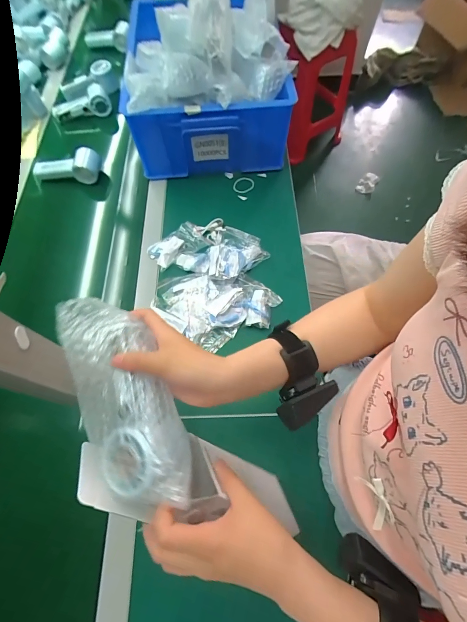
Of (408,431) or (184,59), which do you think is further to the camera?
(184,59)

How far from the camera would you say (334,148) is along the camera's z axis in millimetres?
1888

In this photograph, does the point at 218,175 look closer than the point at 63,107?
Yes

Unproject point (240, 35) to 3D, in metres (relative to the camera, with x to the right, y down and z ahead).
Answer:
(0.013, -0.524, 0.579)

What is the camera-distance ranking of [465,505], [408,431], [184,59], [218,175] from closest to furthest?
[465,505] < [408,431] < [184,59] < [218,175]

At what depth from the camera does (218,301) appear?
0.562 m

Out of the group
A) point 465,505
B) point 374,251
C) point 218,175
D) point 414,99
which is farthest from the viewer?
point 414,99

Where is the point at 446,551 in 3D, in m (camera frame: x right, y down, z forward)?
(0.114, 0.129, 0.163)

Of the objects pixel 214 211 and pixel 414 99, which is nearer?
pixel 214 211

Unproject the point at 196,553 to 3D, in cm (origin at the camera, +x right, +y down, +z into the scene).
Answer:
(-2.9, 18.9, 23.8)

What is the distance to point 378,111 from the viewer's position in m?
2.125

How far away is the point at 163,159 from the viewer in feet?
2.188

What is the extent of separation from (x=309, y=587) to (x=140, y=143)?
0.736 meters

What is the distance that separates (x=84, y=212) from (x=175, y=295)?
0.712 m

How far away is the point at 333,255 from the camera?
1.210 m

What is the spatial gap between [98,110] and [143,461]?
0.899 meters

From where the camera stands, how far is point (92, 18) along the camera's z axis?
1.121 metres

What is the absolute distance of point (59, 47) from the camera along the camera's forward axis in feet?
2.941

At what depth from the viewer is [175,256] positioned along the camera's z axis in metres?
0.624

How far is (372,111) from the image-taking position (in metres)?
2.165

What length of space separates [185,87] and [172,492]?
0.638m

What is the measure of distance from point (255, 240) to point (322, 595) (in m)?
0.521

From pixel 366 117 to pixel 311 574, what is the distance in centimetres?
252.2
